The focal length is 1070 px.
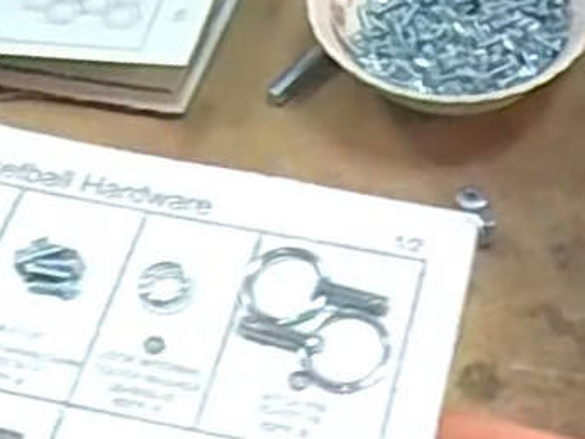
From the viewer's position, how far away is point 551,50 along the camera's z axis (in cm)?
53.9

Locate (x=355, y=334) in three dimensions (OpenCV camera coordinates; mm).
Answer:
(21, 39, 356)

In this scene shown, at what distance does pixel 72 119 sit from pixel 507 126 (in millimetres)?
230

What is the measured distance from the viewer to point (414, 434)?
0.335 meters

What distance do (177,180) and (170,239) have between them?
0.088 ft

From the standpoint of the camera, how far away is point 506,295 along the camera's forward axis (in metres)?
0.496

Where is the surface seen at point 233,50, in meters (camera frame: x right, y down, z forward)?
(-0.033, -0.096, 0.621)

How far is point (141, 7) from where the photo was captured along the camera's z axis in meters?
0.592

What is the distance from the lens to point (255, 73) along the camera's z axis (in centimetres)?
60.8

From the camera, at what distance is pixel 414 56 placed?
54.2 cm

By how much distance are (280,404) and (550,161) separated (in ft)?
0.832

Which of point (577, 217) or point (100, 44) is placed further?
point (100, 44)

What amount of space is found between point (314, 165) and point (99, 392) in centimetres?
23.1

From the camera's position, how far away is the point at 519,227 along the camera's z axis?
0.517 meters

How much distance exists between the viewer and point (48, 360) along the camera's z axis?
0.366 m

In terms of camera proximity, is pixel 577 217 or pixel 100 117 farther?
pixel 100 117

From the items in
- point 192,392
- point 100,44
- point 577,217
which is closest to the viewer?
point 192,392

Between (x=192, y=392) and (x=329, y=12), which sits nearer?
(x=192, y=392)

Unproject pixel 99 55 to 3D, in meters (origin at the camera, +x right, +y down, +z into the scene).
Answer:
(-0.099, -0.086, 0.579)

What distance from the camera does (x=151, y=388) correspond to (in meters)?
0.357

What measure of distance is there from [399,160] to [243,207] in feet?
0.607

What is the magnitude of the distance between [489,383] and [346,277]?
5.27 inches

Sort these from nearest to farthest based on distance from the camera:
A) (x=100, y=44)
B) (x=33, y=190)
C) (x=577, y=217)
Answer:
1. (x=33, y=190)
2. (x=577, y=217)
3. (x=100, y=44)
